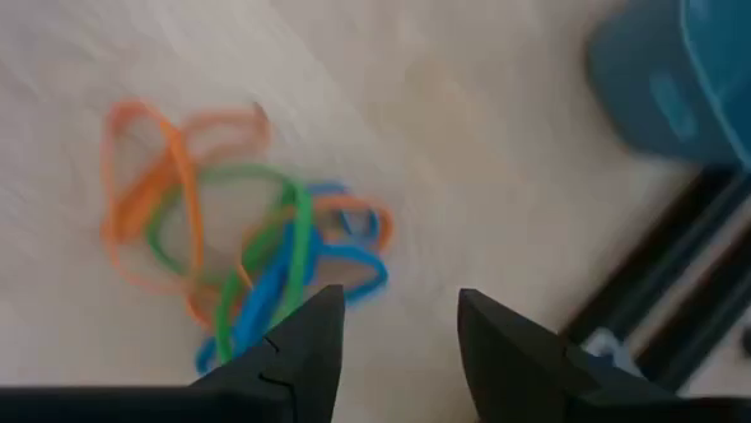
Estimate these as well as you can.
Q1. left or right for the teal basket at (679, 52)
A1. right

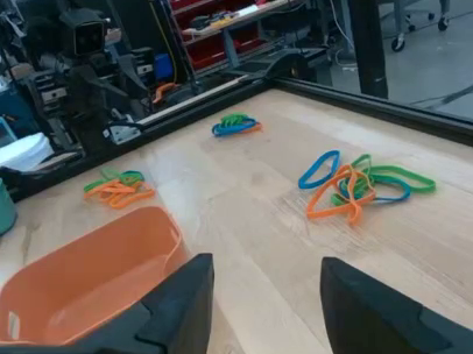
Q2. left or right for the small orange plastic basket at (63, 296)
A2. left

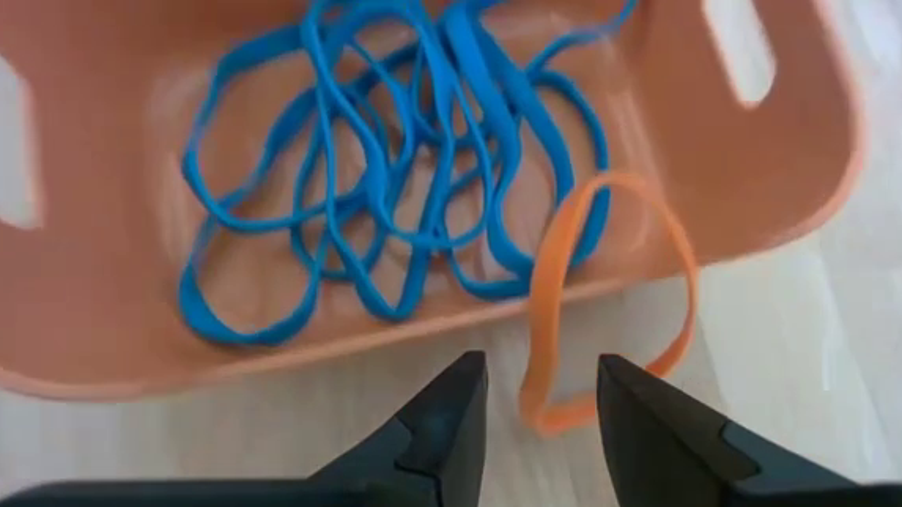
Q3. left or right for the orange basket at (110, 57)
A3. left

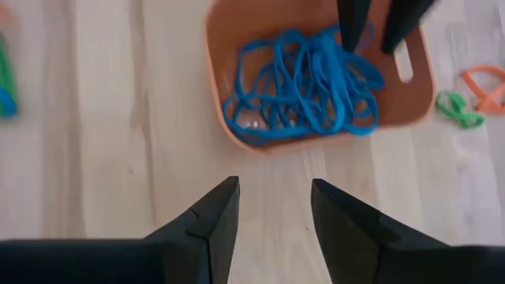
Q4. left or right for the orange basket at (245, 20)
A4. left

